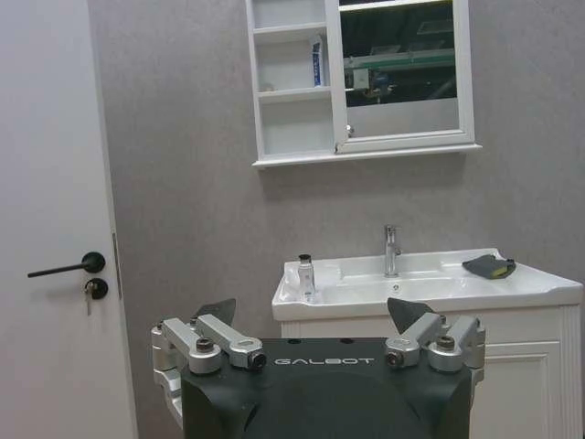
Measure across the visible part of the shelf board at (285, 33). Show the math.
Real size ≈ 25.1 cm
Endpoints: (255, 37), (325, 29)
Apparent size = √((325 - 255)² + (37 - 29)²) = 70 px
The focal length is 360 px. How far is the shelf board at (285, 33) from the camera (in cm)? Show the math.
Depth = focal length × real size / apparent size = 360 × 25.1 / 70 = 129.1 cm
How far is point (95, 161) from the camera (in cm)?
84.2
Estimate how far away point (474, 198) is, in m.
1.328
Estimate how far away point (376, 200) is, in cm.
135.1
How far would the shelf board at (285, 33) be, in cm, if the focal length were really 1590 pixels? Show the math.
Depth = focal length × real size / apparent size = 1590 × 25.1 / 70 = 570.1 cm
